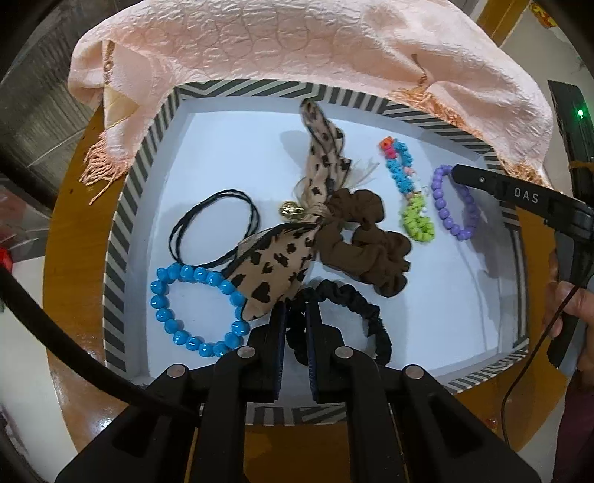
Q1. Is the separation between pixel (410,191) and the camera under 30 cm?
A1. yes

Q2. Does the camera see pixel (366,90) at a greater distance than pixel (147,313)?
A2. yes

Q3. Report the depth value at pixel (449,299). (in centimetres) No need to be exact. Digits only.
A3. 15

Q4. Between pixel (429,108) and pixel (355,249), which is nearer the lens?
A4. pixel (355,249)

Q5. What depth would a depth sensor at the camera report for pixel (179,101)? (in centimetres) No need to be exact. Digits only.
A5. 14

